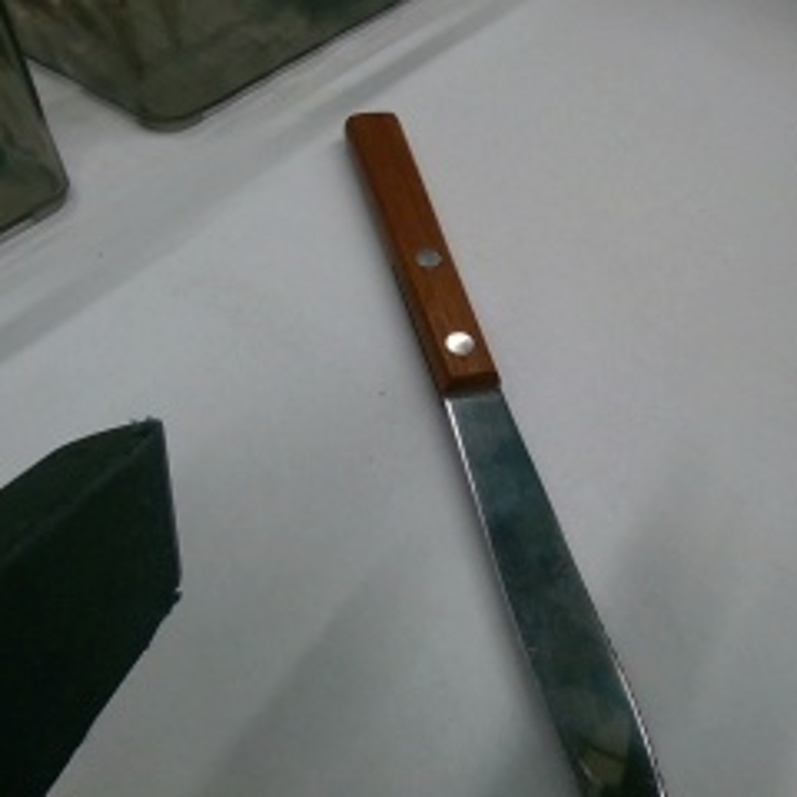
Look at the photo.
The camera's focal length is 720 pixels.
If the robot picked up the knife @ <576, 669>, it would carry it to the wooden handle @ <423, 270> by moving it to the left in the frame.
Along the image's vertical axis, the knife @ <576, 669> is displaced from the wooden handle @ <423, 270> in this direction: down.
